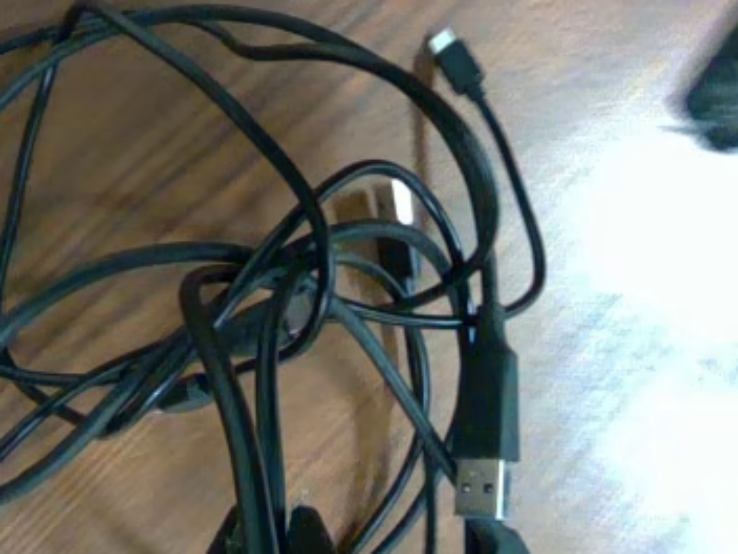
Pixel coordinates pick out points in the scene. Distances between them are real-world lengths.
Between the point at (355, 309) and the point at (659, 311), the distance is 116 mm.
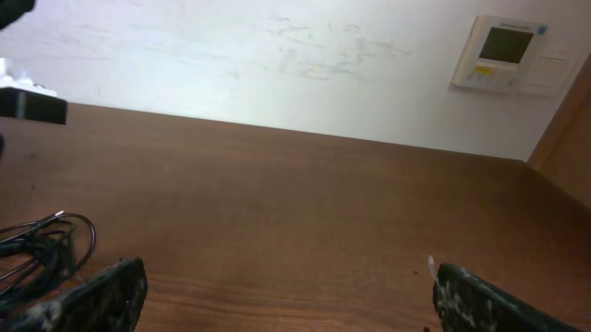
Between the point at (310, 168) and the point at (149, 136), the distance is 287 mm.
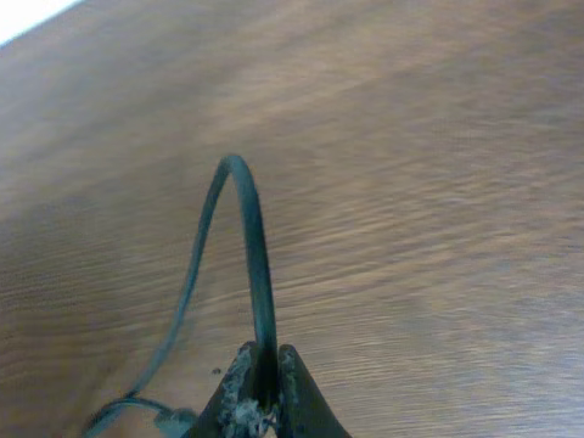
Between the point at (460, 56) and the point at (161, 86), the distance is 169 mm.
